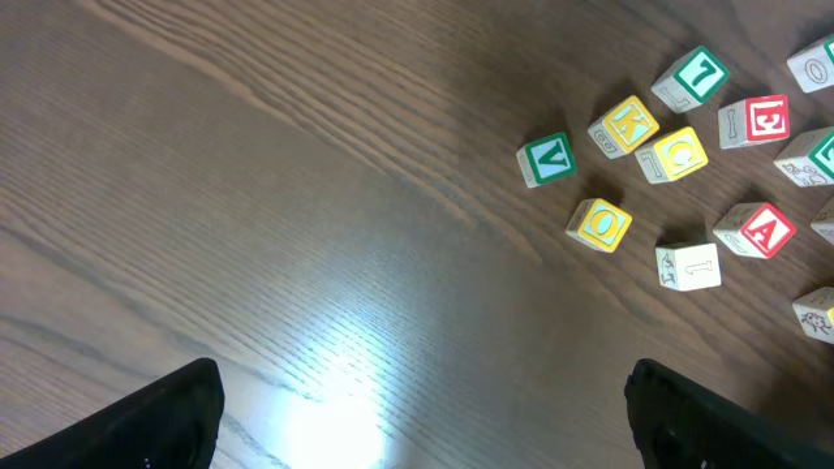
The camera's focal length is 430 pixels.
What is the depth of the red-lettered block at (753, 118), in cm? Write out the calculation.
True size ≈ 3.1 cm
Edge pixels: (751, 99), (757, 143)
Apparent size = √((757 - 751)² + (143 - 99)²) = 44 px
Depth = focal length · true size / apparent size = 430 · 3.1 / 44 = 30.3 cm
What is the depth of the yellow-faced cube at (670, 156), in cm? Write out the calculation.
True size ≈ 3.2 cm
Edge pixels: (662, 136), (680, 177)
Apparent size = √((680 - 662)² + (177 - 136)²) = 45 px
Depth = focal length · true size / apparent size = 430 · 3.2 / 45 = 30.6 cm
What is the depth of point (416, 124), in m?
0.328
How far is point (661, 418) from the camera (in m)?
0.080
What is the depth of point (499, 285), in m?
0.331
